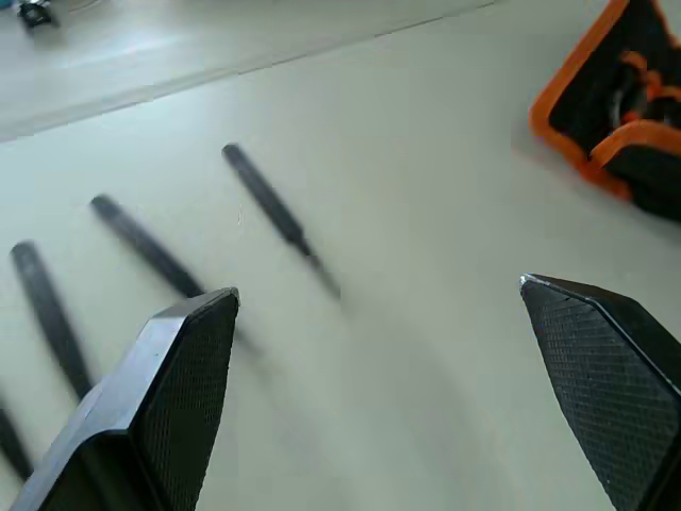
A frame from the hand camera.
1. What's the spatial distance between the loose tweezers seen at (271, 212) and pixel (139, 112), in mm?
Roughly 106 millimetres in a straight line.
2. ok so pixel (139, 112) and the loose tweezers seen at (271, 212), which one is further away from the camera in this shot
Pixel (139, 112) is further away.
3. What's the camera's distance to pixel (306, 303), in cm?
It's roughly 15.9 centimetres from the lens.
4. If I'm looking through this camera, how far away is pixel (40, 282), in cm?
Around 15.9 centimetres.
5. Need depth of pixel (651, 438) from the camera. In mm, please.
Its depth is about 61 millimetres.
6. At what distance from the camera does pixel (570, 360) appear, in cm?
8.1 centimetres.
